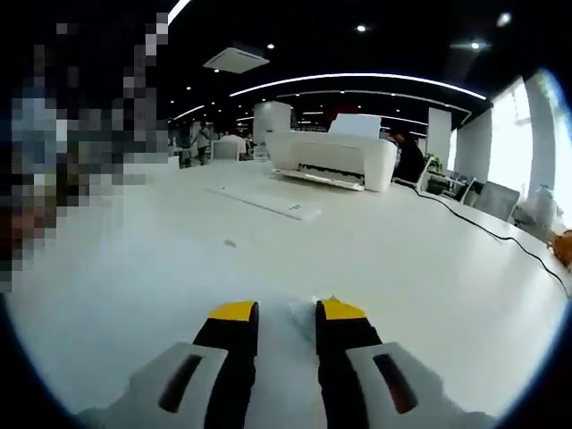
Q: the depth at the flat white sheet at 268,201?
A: Approximately 344 millimeters.
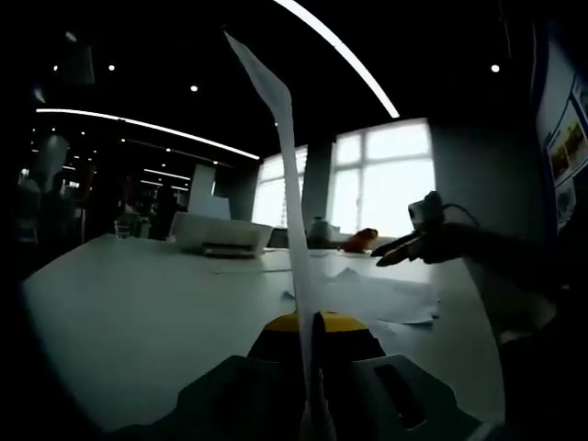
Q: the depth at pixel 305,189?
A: Approximately 3586 millimeters.
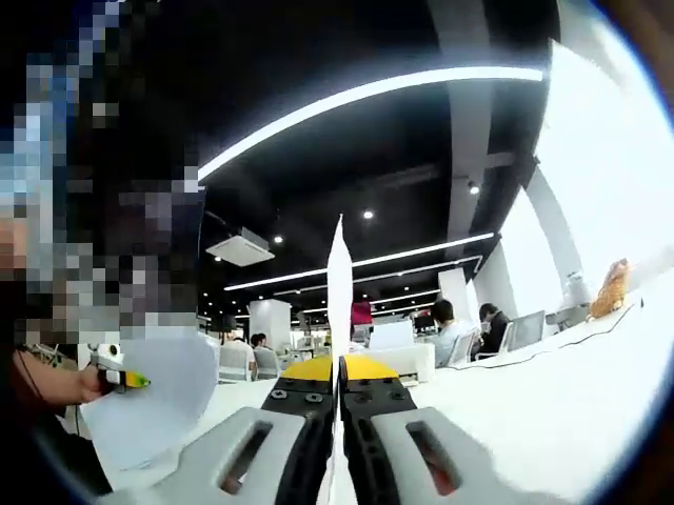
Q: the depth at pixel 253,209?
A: Approximately 3146 millimeters.
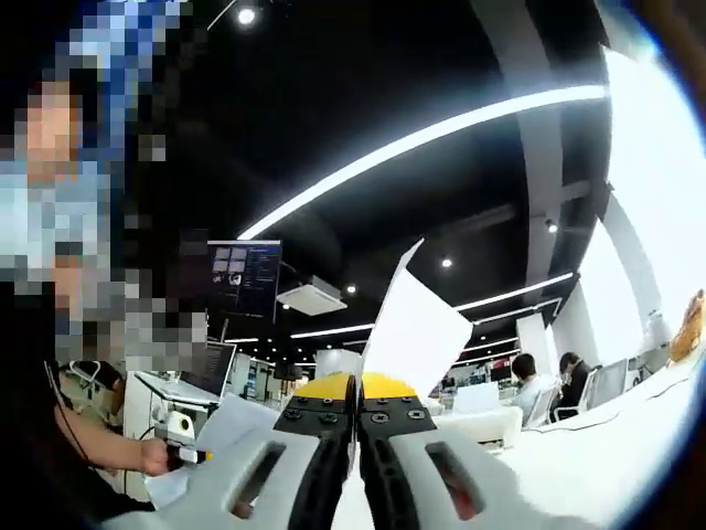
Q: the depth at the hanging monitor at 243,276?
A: Approximately 919 millimeters.
